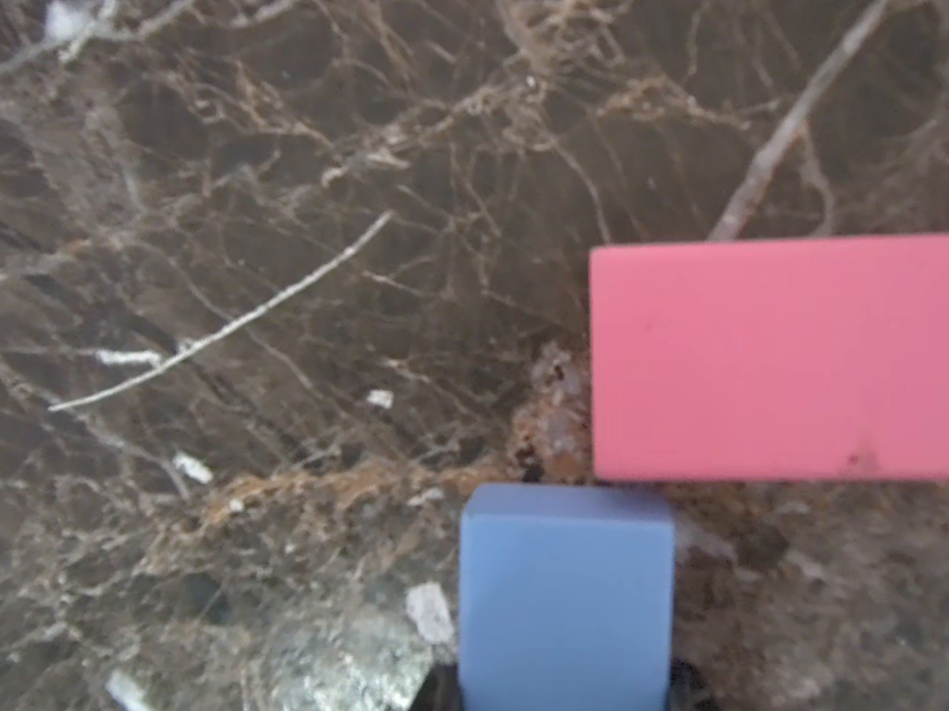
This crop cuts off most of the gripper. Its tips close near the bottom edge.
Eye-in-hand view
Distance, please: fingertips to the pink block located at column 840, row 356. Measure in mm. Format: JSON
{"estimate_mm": 63}

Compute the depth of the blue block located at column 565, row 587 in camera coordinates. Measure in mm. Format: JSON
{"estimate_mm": 83}

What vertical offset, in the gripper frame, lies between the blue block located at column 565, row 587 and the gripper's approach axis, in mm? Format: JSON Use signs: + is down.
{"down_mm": -24}

